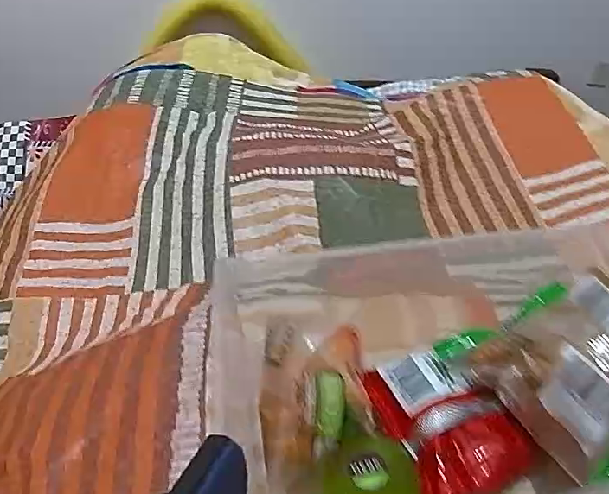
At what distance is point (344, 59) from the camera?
4.969 ft

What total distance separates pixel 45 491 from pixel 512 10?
166.1 centimetres

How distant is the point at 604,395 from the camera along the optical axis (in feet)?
0.560

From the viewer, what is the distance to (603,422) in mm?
165

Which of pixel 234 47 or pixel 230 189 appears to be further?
pixel 234 47

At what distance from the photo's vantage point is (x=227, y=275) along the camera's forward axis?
254mm

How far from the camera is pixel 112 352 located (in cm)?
34.3

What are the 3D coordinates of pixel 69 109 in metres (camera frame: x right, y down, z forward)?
(-0.732, -0.421, 1.476)

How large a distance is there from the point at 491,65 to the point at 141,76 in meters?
1.242

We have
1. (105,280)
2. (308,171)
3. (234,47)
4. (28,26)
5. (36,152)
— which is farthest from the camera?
(28,26)

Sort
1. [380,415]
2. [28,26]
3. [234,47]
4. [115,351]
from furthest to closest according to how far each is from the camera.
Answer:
[28,26], [234,47], [115,351], [380,415]

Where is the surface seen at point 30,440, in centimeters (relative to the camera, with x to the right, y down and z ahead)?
(-17.3, 10.9, 27.8)

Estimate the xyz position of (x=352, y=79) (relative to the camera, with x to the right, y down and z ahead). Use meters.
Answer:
(0.128, -0.509, 1.553)

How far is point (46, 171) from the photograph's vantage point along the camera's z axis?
585 millimetres

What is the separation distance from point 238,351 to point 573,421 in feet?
0.467

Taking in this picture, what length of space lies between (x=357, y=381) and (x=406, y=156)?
1.275 feet

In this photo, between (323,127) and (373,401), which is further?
(323,127)

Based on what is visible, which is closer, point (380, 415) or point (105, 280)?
point (380, 415)

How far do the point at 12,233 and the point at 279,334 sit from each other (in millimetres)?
435

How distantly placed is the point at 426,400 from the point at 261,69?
63.9cm

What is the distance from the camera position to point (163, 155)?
1.943 ft

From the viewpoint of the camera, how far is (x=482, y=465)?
0.208 m

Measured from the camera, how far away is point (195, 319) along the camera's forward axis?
0.352 meters
